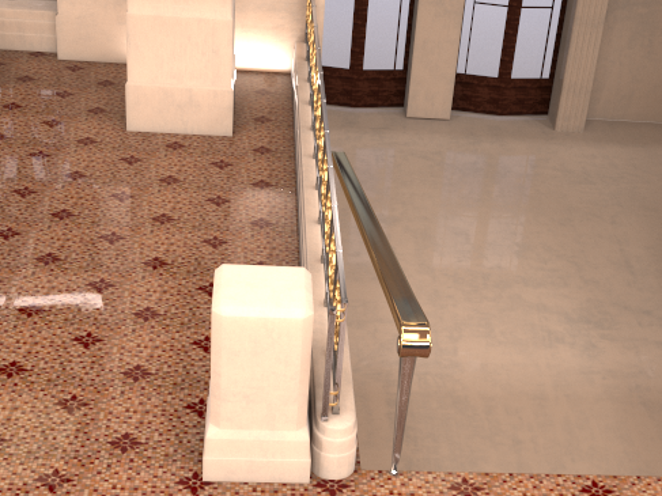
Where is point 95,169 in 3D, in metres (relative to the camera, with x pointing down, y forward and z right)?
(-0.48, 7.57, -1.45)

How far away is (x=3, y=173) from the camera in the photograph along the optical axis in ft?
24.3

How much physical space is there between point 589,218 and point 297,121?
736cm

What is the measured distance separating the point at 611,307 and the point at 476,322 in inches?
61.5

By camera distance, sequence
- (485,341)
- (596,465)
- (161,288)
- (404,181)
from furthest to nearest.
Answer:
(404,181), (485,341), (596,465), (161,288)

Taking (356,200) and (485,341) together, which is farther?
(485,341)

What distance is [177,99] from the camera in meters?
8.05

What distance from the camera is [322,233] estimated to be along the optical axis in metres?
6.25

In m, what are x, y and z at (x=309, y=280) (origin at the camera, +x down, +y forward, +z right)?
(0.13, 4.84, -0.09)

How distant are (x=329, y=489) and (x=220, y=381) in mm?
670

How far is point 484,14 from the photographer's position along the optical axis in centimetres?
1665

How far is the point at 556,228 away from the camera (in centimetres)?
1419

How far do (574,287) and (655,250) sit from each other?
1523mm

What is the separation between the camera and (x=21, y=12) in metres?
9.28

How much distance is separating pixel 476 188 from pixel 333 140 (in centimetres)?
217

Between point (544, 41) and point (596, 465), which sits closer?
point (596, 465)

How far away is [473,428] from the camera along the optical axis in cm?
1045

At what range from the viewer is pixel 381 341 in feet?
38.2

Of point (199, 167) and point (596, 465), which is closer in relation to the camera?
point (199, 167)

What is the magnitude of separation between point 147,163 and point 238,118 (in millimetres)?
1000

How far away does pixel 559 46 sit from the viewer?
17.0 m

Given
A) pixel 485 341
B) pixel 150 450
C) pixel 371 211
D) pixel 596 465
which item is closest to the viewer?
pixel 150 450

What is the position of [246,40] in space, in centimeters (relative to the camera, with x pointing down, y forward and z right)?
(-156, 925, -63)
